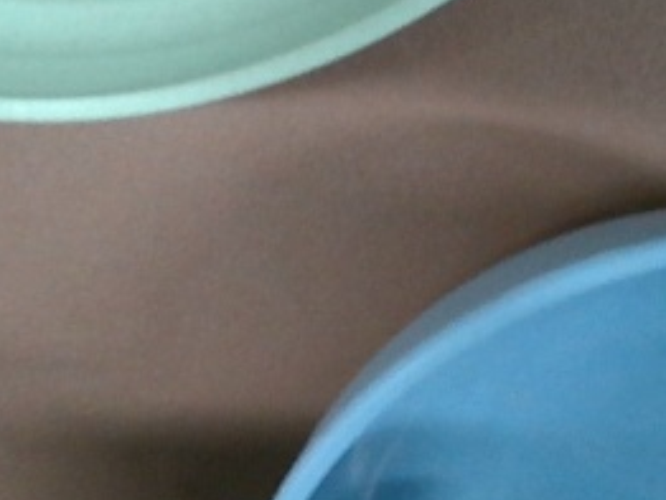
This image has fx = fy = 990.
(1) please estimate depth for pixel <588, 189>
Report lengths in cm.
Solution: 16.0 centimeters
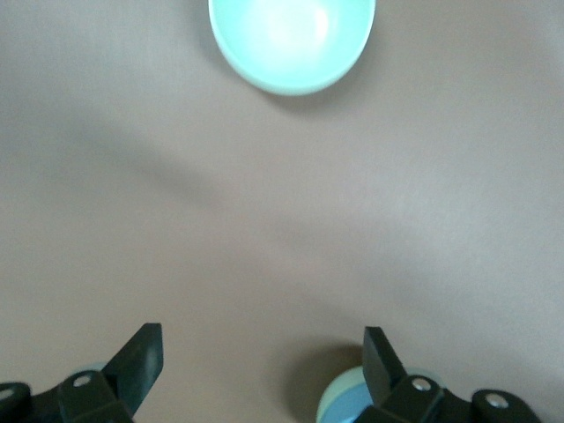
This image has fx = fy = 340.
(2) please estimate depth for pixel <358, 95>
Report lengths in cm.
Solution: 34.6 centimeters
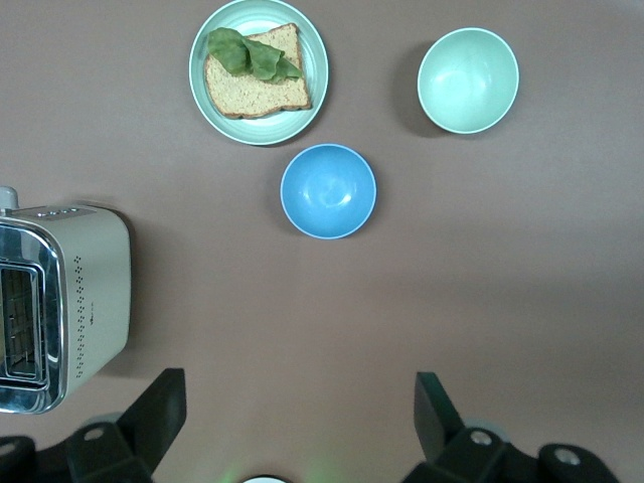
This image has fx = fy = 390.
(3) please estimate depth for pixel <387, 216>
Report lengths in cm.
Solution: 61.3 centimeters
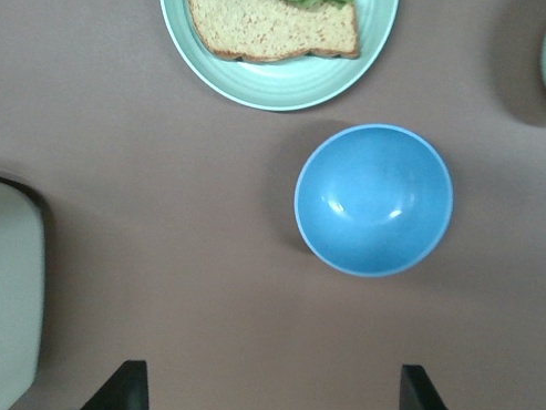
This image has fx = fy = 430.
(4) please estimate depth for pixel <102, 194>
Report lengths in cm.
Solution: 44.1 centimeters
